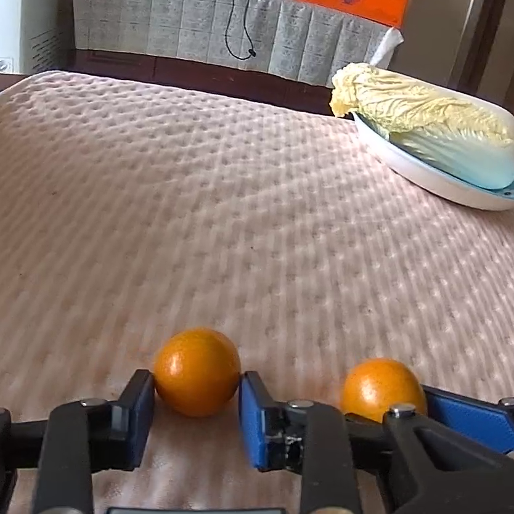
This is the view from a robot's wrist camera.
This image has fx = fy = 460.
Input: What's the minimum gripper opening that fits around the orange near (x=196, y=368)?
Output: 29 millimeters
